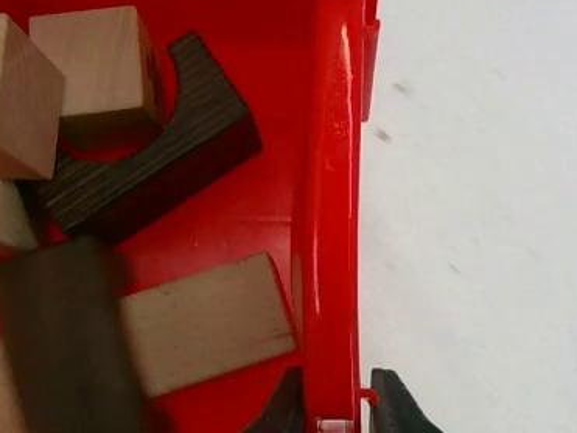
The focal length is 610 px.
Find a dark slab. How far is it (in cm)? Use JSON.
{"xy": [73, 362], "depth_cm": 18.4}
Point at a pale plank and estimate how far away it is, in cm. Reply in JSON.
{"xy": [204, 327], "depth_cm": 20.3}
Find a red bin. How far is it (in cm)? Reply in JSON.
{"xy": [333, 190], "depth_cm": 11.3}
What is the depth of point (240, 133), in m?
0.206
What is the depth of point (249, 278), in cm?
20.8
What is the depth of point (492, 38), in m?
0.293
